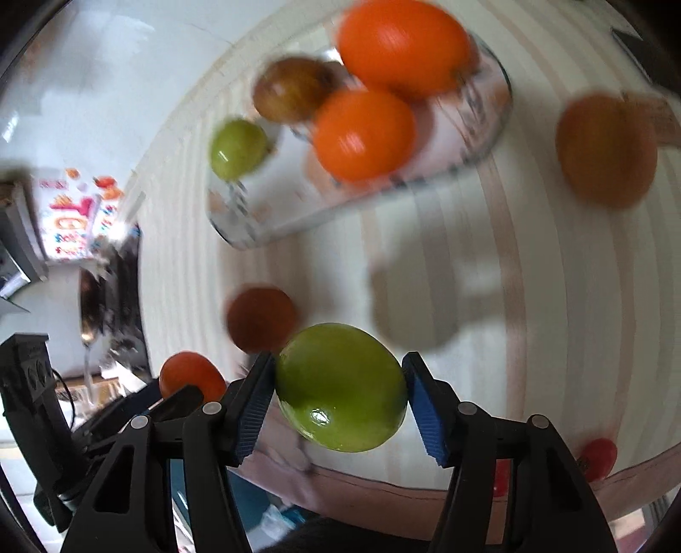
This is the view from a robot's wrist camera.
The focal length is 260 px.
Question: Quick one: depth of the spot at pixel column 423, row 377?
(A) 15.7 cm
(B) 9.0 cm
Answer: B

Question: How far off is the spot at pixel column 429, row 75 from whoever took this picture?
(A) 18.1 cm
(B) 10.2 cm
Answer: B

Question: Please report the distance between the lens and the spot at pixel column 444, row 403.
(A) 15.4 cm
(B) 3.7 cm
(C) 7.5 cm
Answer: C

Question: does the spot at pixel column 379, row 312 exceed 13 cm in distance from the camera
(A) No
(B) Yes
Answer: B

